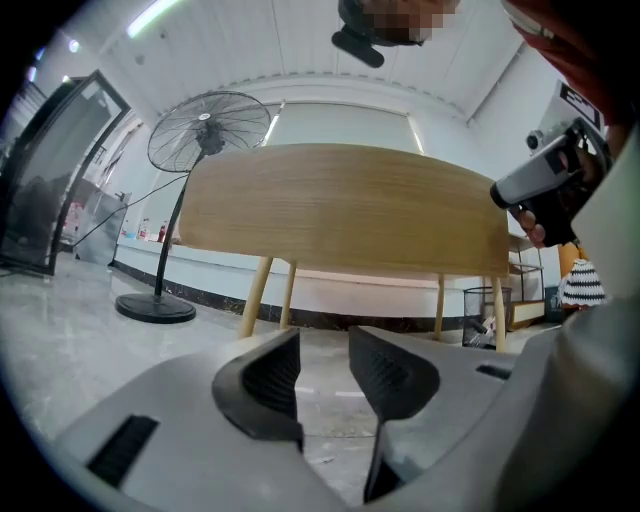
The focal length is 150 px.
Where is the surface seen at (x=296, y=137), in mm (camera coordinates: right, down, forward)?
(-265, -1216, 1357)

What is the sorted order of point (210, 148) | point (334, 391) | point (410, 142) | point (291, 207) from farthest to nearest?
point (410, 142)
point (210, 148)
point (334, 391)
point (291, 207)

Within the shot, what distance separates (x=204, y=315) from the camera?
0.650 metres

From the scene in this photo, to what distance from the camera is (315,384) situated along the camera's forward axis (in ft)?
1.107

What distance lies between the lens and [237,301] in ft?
2.718

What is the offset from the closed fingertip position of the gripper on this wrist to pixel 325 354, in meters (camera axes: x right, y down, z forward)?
(0.006, 0.334, 0.405)

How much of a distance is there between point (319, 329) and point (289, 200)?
0.812m

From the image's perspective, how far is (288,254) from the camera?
11.2cm

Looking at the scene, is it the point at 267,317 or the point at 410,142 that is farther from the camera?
the point at 410,142

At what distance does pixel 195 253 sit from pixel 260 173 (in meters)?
1.157

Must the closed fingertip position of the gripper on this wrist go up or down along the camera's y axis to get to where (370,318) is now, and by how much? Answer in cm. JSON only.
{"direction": "down", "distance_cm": 31.8}

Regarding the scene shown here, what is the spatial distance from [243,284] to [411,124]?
257.9cm

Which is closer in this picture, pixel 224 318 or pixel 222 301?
pixel 224 318

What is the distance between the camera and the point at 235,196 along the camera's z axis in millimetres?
116

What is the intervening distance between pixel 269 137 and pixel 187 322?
1.789 meters

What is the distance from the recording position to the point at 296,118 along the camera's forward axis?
1.441m

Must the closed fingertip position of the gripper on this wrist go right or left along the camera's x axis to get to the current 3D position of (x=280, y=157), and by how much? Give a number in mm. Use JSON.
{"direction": "left", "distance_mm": 42}

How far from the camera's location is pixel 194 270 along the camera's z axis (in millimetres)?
877

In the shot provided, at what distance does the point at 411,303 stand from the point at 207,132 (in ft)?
5.163

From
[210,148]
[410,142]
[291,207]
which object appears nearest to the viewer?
[291,207]

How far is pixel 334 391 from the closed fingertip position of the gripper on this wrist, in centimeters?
37.3

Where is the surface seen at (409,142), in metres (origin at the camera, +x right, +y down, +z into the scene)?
(1.007, -1.272, 1.369)

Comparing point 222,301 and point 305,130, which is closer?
point 222,301

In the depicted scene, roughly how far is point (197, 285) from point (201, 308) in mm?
193

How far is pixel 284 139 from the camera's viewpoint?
1353 mm

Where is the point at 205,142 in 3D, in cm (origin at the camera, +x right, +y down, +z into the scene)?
(-67.3, -64.2, 63.2)

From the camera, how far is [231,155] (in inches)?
4.57
